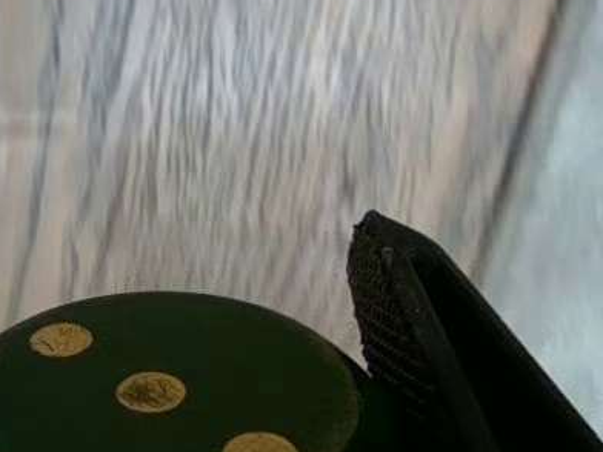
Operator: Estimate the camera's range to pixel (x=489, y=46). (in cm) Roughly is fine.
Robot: ~44 cm
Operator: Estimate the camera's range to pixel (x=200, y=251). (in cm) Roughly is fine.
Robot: ~42 cm
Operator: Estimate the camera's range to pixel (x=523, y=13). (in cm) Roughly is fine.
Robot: ~44 cm
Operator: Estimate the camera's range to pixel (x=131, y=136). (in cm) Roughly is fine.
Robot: ~40 cm
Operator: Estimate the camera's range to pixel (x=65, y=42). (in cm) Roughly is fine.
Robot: ~38 cm
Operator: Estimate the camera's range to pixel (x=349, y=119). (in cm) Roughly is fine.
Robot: ~43 cm
